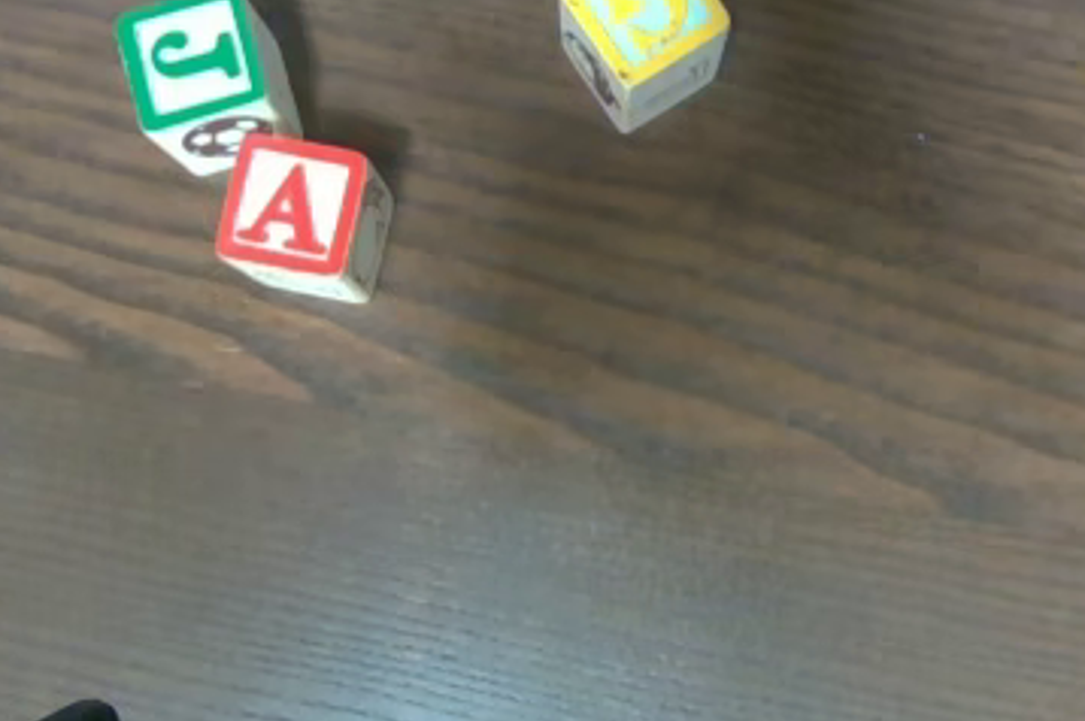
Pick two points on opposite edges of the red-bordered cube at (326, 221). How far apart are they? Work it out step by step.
Real span ≈ 3.7 cm
Endpoints: (228, 200), (385, 235)
Span in the image = √((385 − 228)² + (235 − 200)²) = 161 px
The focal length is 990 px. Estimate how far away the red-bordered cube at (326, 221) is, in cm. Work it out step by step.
Depth = focal length × real span ÷ span in the image = 990 × 3.7 ÷ 161 = 22.8 cm
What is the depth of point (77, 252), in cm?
25.4
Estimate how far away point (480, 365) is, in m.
0.251
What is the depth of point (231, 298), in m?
0.253
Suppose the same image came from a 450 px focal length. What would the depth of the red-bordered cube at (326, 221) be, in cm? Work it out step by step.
Depth = focal length × real span ÷ span in the image = 450 × 3.7 ÷ 161 = 10.3 cm
